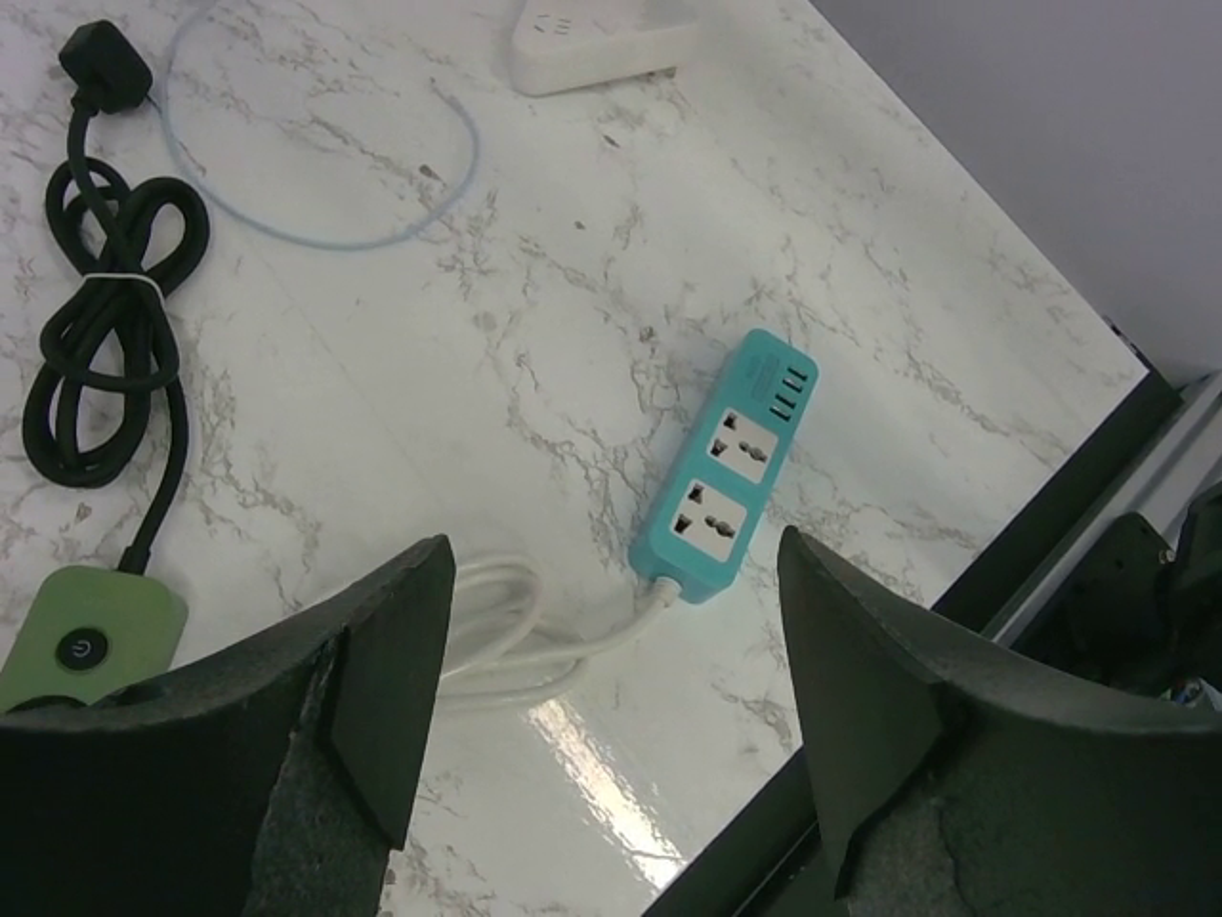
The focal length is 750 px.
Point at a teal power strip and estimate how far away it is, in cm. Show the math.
Pixel: (694, 539)
Edges: (684, 444), (772, 489)
Size in pixels = sqrt((772 - 684)^2 + (489 - 444)^2) = 99 px
Physical size ≈ 5.2 cm
Distance = focal length * physical size / size in pixels = 750 * 5.2 / 99 = 39.4 cm
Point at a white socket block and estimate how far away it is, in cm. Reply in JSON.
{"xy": [569, 42], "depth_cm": 47.4}
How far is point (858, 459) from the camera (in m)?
0.459
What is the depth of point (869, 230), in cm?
54.5
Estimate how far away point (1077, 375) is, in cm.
55.2
